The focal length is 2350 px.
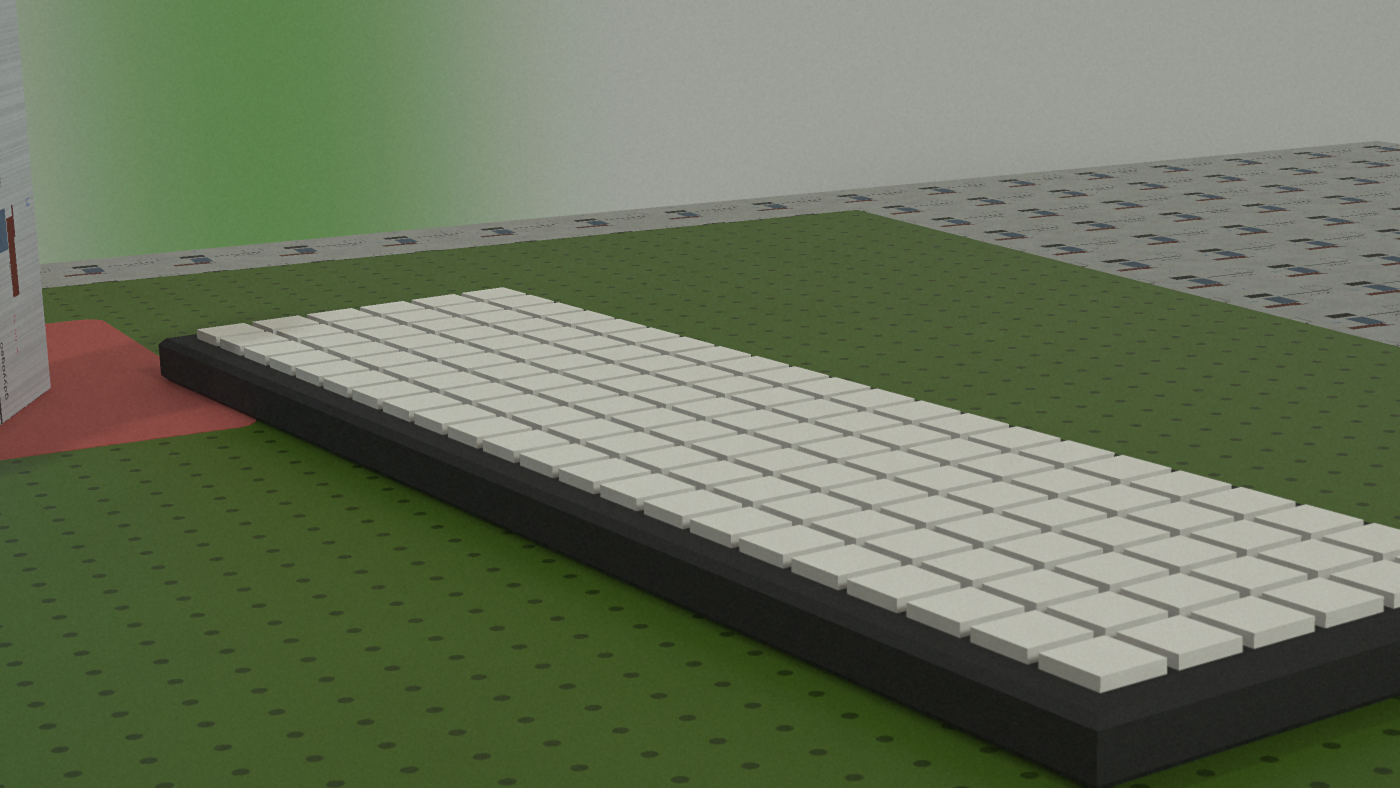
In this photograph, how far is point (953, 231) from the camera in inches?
206.49

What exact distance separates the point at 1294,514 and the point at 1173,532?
0.094ft

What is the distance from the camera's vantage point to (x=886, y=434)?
58.7 centimetres

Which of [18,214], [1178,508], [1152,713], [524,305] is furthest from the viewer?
[524,305]

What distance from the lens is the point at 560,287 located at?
2.964ft

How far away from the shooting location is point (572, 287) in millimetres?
903

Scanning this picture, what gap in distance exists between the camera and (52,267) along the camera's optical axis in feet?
16.762

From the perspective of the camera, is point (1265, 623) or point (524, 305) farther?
point (524, 305)

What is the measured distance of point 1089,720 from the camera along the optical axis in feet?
1.316

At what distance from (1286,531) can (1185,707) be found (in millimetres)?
100

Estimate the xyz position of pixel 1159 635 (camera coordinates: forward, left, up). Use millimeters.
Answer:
(431, -84, -44)

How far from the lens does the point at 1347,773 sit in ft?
1.342

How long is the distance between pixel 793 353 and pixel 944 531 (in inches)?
10.69

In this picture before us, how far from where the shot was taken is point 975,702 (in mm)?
425

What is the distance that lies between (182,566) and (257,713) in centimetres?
10.7

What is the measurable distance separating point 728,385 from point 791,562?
16.6 centimetres

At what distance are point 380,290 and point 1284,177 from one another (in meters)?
5.311

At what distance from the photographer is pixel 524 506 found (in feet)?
1.837

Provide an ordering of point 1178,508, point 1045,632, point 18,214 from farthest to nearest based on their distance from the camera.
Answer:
point 18,214, point 1178,508, point 1045,632

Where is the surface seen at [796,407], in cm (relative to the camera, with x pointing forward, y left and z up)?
(61.8, -2.5, -0.4)

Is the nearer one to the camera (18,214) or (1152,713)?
(1152,713)

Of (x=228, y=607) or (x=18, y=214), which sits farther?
(x=18, y=214)

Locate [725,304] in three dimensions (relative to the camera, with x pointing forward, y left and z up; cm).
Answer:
(85.9, -0.9, 3.3)
